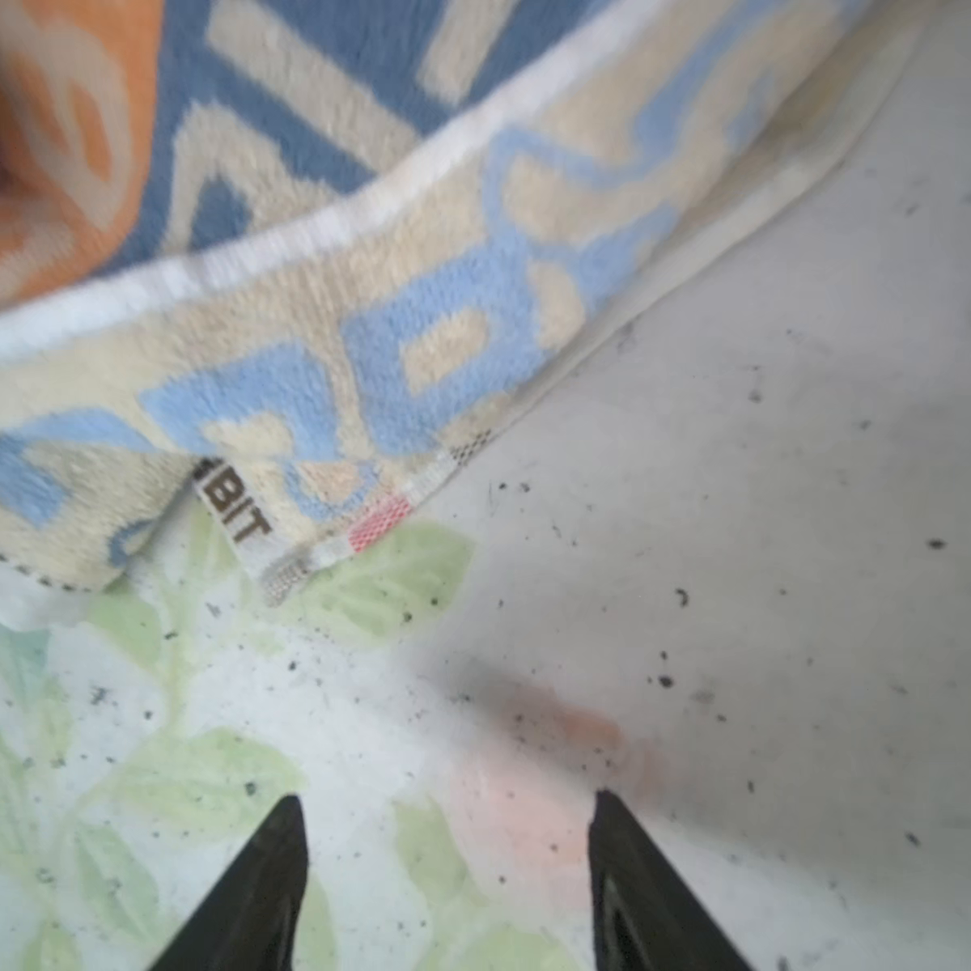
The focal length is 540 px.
- The towel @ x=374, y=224 — depth?
1) 1.8 inches 2) 3.6 inches
- 2
- In gripper terms, how much left/right and up/down until the tool tip points at the towel?
1) left: 0.4 inches / up: 3.4 inches 2) left: 0.4 inches / down: 3.4 inches
- 1
